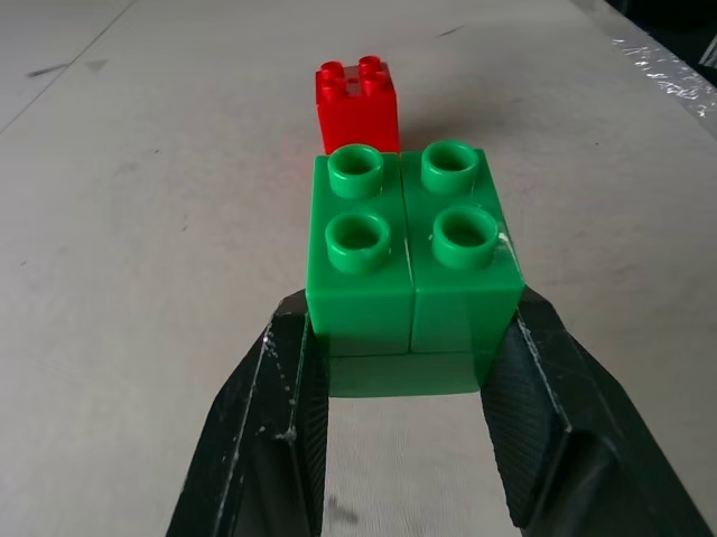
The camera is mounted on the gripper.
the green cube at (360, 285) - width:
1.6 cm
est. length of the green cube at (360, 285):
3.7 cm
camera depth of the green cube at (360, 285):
6.9 cm
